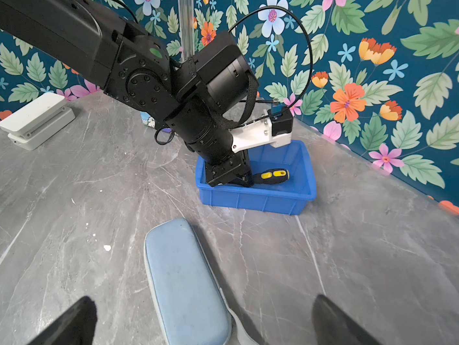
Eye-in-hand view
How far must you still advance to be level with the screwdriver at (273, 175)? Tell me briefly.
Still 28.8 cm.
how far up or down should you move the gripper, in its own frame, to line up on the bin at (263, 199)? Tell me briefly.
The gripper should go 10.8 cm down.
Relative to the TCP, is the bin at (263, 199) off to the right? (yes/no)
Yes.
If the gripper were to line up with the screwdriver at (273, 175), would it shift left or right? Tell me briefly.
For the screwdriver at (273, 175), it's right.
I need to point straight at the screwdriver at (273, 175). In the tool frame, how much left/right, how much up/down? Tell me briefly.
Move 13.7 cm right and 8.0 cm down.
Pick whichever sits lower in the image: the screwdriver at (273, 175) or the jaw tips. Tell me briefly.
The jaw tips are lower in the image.
